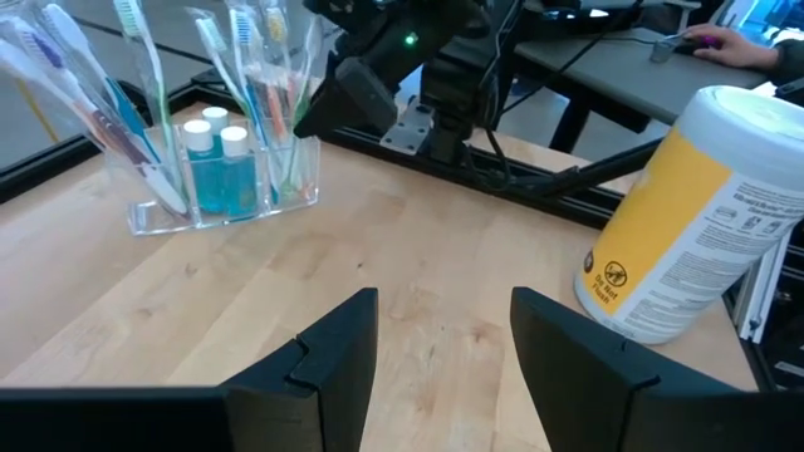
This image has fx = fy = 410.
> What's the spacing between the jaw tips and the yellow label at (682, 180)?
[A] 278 mm
[B] 155 mm
[A]
> What's the spacing between the jaw tips and the yellow-and-white canister?
[A] 96 mm
[B] 57 mm
[C] 277 mm
[D] 163 mm
[C]
